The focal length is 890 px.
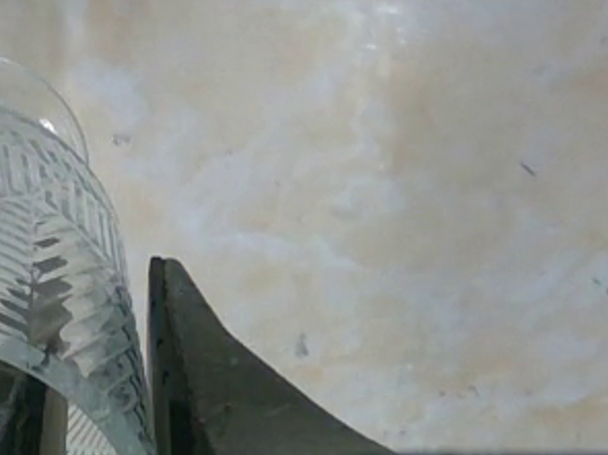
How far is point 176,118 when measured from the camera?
0.26 metres

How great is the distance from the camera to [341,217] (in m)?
0.29

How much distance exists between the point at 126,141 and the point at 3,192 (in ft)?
0.45

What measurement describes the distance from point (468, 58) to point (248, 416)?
0.21 m

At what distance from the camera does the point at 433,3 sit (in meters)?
0.26

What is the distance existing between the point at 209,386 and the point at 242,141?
7.06 inches

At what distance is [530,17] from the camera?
0.897ft

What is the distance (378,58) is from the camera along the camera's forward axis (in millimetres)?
266

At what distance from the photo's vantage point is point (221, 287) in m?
0.29

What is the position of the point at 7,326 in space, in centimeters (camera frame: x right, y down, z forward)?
(-3.3, 1.1, 9.7)

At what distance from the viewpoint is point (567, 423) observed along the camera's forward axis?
0.36m

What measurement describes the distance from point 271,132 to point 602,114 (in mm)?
105

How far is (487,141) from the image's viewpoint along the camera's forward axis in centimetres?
29.0

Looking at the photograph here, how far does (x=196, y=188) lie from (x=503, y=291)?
0.376ft

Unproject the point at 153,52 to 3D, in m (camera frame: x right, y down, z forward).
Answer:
(-0.042, -0.049, 0.244)

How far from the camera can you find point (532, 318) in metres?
0.33

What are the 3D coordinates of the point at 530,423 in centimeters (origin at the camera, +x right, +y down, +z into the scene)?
(7.9, 7.1, 35.5)

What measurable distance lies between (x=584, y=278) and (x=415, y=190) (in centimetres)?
7.4
